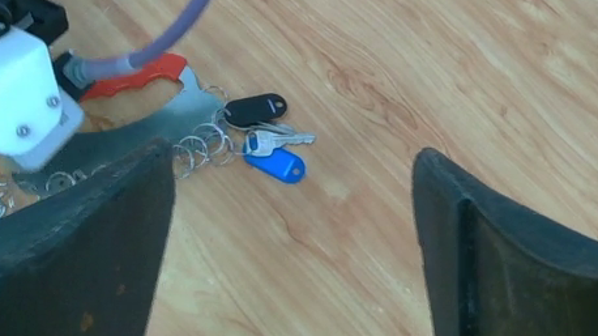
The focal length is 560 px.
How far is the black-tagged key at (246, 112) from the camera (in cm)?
42.9
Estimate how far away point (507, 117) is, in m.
0.46
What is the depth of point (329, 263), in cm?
39.2
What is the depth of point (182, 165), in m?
0.40
